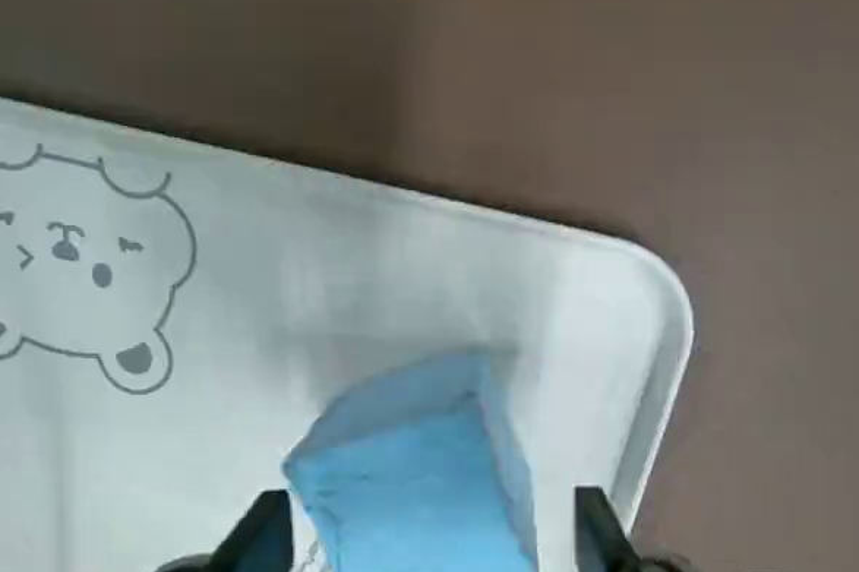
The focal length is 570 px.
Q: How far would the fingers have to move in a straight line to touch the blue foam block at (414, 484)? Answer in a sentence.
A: The Euclidean distance from the gripper fingertips to the blue foam block at (414, 484) is 0.013 m.
